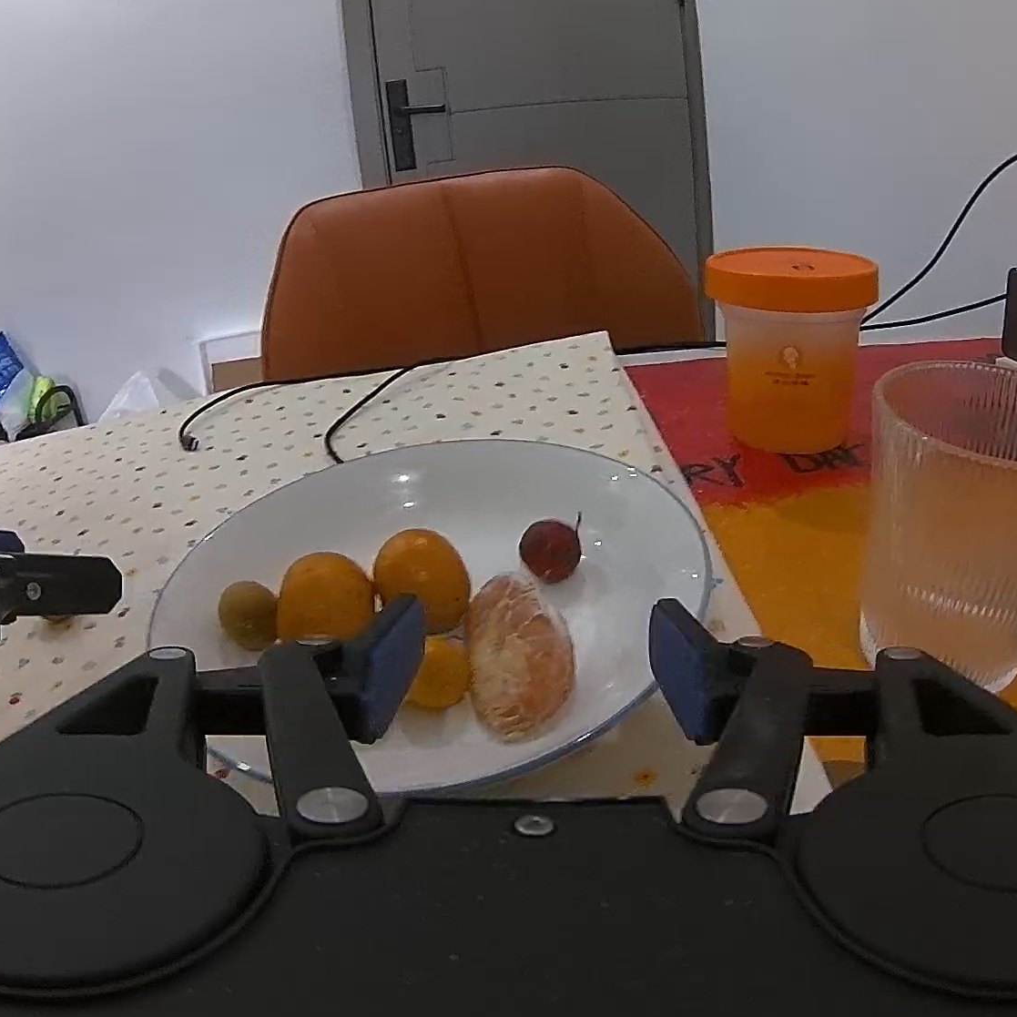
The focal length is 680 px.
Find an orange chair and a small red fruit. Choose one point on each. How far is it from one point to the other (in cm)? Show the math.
Orange chair: at (477, 266), depth ≈ 73.7 cm
Small red fruit: at (548, 550), depth ≈ 26.6 cm
Offset in the image plane ≈ 25.1 cm
Depth offset = 73.7 - 26.6 = 47.1 cm
Straight-line distance = √(offset in the image plane² + depth offset²) = √(25.1² + 47.1²) = 53.4 cm
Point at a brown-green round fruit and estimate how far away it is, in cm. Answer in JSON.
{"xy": [248, 614], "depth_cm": 23.5}
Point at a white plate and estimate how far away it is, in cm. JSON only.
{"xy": [659, 503], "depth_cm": 26.6}
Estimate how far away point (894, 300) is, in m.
0.929
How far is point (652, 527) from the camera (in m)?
0.261
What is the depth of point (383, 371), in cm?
58.3
